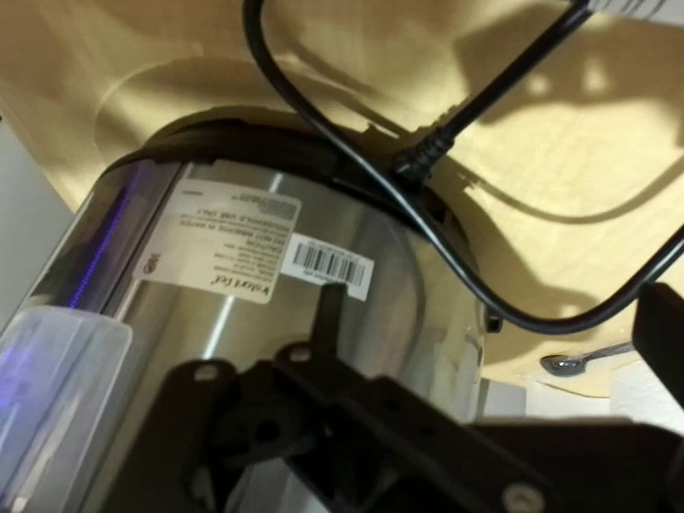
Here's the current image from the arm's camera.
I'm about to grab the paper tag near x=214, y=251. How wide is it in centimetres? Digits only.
5.9
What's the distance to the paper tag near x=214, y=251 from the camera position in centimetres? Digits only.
22.7
